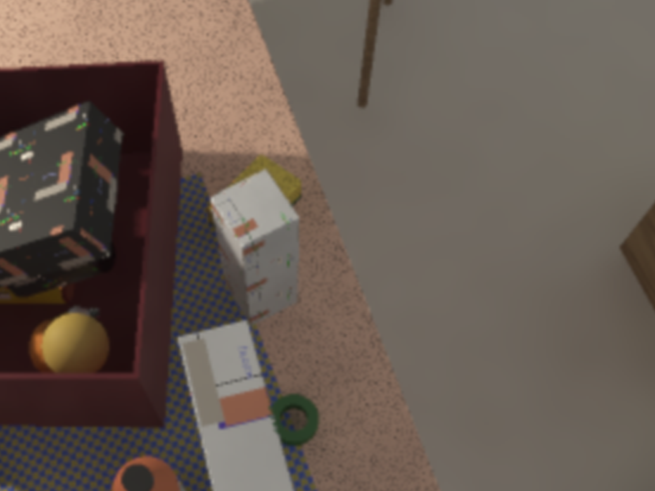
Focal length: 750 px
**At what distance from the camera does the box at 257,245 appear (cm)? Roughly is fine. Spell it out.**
seventy-seven centimetres

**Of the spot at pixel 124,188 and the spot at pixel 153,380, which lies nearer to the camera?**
the spot at pixel 153,380

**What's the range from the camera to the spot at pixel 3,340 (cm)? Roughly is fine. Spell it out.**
eighty-nine centimetres

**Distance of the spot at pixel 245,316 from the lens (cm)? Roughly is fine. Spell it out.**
ninety-three centimetres

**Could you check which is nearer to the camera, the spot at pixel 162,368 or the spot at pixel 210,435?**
the spot at pixel 210,435

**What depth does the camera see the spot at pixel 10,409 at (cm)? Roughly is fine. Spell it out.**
seventy-eight centimetres

